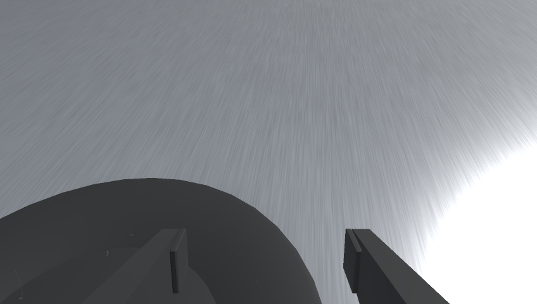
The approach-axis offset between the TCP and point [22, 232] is 5.3 centimetres.
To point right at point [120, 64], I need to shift 16.1 centimetres left and 6.3 centimetres up.
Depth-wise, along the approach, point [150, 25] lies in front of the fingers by 39.6 centimetres.
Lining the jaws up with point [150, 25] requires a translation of 15.9 centimetres left and 11.3 centimetres up.
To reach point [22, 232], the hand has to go left.
